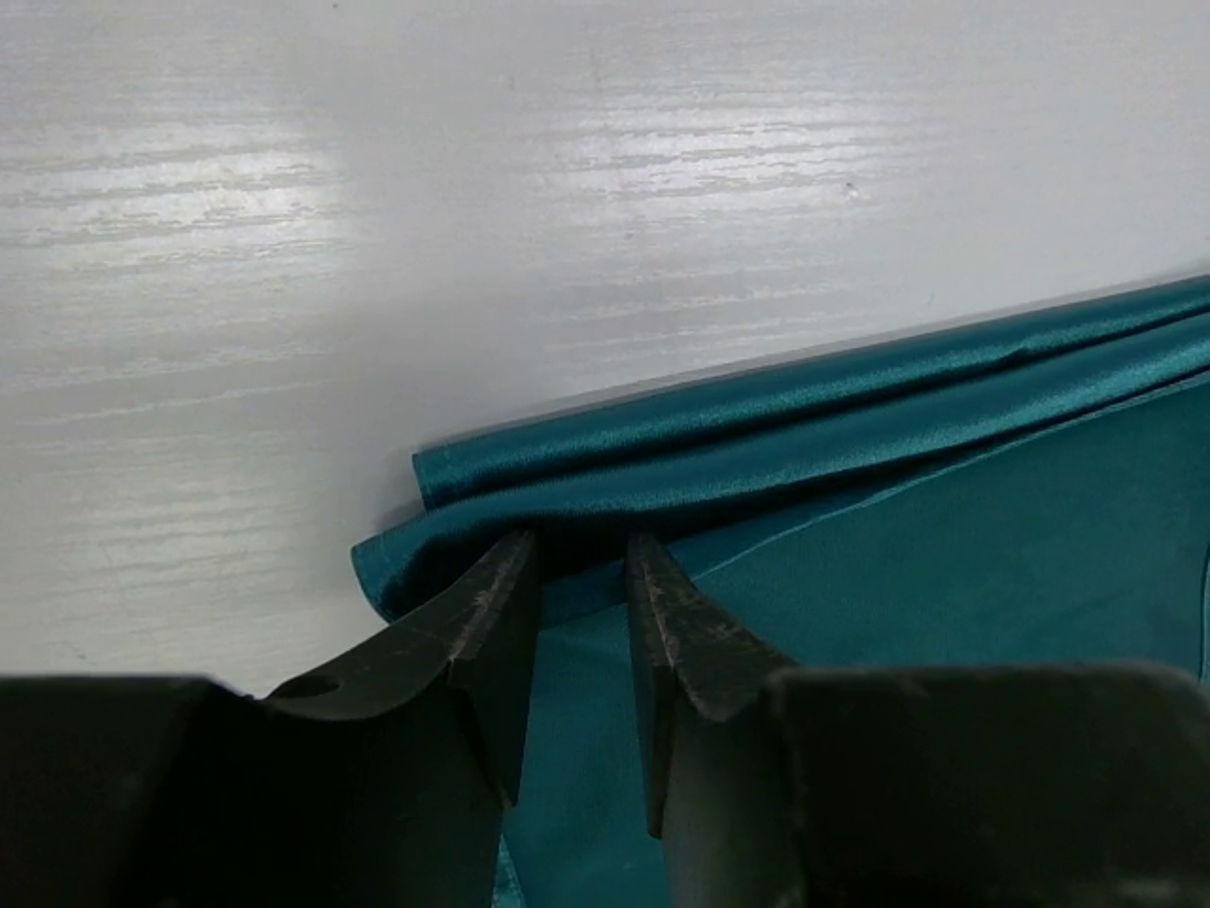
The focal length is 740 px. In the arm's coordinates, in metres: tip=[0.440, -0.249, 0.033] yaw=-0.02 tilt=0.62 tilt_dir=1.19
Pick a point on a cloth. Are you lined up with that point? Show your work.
Cloth: at (980, 492)
Spot straight below the gripper: (573, 530)
Error right in the picture ≈ 0.110 m
Error up in the picture ≈ -0.007 m (measured in the arm's xy plane; from this camera angle, the point appears above the landing spot)
Picture right, in the arm's axes = (cos(yaw), sin(yaw)) = (cos(-0.02), sin(-0.02)) = (1.000, -0.020)
Picture up, in the arm's axes = (-sin(yaw), cos(yaw)) = (0.020, 1.000)
Move = error right × picture right + error up × picture up = 0.110 × (1.000, -0.020) + (-0.007) × (0.020, 1.000) = (0.110, -0.009) m
Goal = tip + move = (0.440, -0.249) + (0.110, -0.009) = (0.550, -0.258) m
Length of the move = √(0.110² + (-0.009)²) = 0.110 m
Lined up (within 0.02 m)? 0.110 ≥ 0.02, so no
